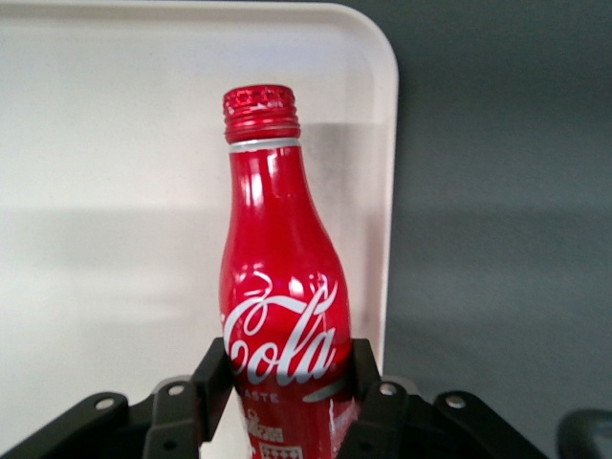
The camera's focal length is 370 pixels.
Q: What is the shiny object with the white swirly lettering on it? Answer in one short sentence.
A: It is a Coca-Cola bottle.
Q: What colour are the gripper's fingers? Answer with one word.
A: Black
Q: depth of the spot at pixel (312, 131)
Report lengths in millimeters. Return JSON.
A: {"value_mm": 193}
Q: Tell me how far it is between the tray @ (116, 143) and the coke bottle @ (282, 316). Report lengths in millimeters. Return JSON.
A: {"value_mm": 143}
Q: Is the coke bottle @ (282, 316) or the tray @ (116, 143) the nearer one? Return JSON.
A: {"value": "coke bottle"}
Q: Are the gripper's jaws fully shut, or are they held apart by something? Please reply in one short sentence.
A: The jaws are partly open, held apart by the bottle between them.
